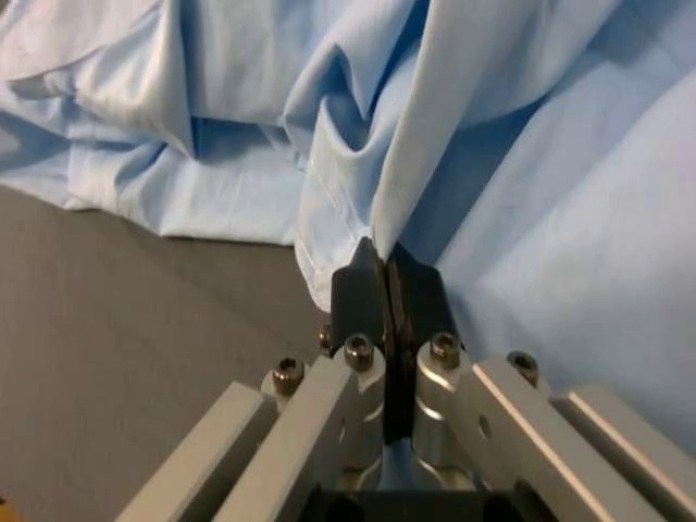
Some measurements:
How far off is point (289, 106) from whoever took this picture? [inches] Roughly is fine. ~6 inches
The shirt seen at (522, 196) is how far from point (444, 415)? [inches] Roughly is fine. ~3 inches
distance camera the shirt seen at (522, 196)
[inches] Roughly is fine. ~5 inches
Quick one: point (444, 415) or point (227, 367), which is farther out from the camera? Point (227, 367)
Compare the depth of point (529, 483) and point (144, 74). Which is farther? Point (144, 74)
Would point (227, 291) be more than 6 inches from the camera in this shot? (Y/N) Y
Find the distance between point (523, 194) and the camera. [inches] Roughly is fine. ~5 inches
